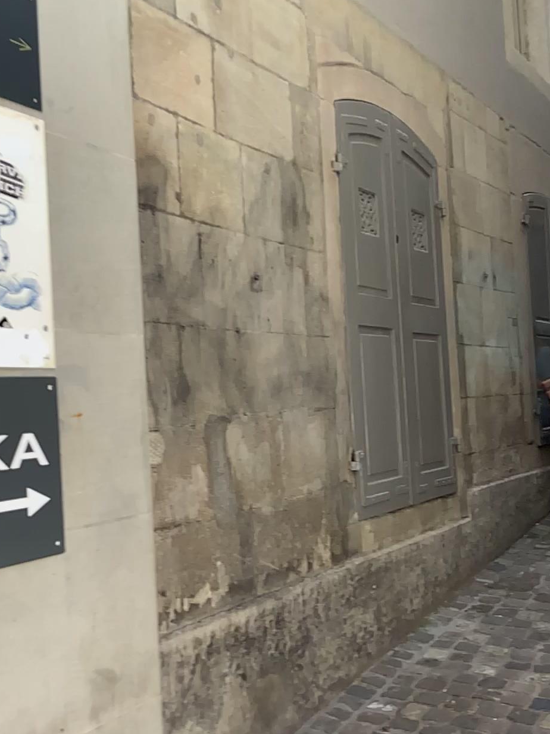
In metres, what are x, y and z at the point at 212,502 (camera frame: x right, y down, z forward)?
(-0.19, 0.41, 2.88)

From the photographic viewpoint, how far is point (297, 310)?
11.3ft

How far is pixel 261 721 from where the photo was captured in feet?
9.82

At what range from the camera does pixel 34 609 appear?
206 cm

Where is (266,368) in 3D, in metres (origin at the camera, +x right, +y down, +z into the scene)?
(-0.03, 0.01, 3.22)

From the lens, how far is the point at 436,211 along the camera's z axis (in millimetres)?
4669

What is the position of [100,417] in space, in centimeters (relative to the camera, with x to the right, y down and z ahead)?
(-43, 12, 231)

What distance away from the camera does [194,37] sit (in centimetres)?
297

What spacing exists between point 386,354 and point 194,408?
1440 mm

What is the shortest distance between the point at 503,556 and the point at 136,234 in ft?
10.5

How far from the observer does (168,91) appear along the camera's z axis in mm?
2817

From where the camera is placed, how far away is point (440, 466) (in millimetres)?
4496

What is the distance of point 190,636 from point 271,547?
0.54 meters

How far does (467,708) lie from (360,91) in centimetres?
248

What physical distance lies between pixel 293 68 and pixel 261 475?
151 cm

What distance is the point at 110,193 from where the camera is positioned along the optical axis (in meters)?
2.40

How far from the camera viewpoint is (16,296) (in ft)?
6.78

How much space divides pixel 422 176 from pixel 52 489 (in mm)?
2960
